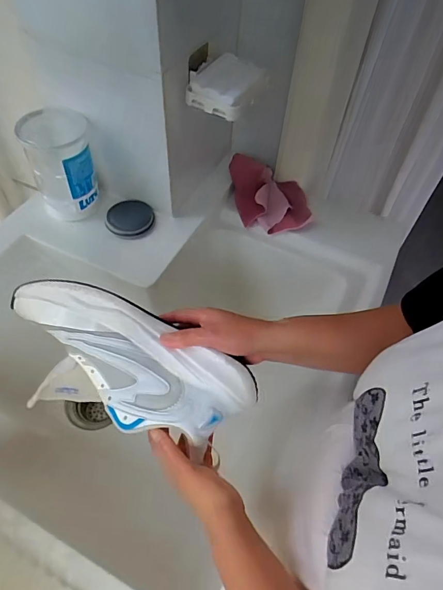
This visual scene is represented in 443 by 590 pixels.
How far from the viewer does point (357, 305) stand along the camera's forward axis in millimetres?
725

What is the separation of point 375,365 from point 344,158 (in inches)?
33.04

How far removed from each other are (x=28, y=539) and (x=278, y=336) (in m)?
0.384

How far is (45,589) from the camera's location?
1.496 ft

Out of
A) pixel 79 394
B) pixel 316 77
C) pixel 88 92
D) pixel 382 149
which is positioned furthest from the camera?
pixel 382 149

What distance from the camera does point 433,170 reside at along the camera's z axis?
99.2 centimetres

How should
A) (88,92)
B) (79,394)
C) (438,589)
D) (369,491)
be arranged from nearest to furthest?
(438,589), (369,491), (79,394), (88,92)

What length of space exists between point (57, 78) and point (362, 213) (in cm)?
79.8

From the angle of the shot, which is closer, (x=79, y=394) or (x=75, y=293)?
(x=75, y=293)

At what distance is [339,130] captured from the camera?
1042mm

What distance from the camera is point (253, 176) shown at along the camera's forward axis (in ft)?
2.570

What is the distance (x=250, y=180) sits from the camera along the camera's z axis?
778 mm

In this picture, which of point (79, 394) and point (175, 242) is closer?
point (79, 394)

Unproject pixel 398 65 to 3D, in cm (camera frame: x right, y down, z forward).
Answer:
(38.4, -49.9, 89.3)

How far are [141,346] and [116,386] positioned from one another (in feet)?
0.163

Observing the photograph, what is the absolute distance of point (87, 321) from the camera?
43.7cm

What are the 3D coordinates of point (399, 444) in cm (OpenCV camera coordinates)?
(12.7, 10.7, 29.2)

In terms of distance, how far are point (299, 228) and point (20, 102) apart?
2.573 feet

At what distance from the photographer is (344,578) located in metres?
0.265

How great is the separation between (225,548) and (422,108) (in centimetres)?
93.9

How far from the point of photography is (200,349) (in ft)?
1.493

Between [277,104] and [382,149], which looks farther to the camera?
[382,149]

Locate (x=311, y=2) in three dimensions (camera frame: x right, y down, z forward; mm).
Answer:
(157, -510, 716)
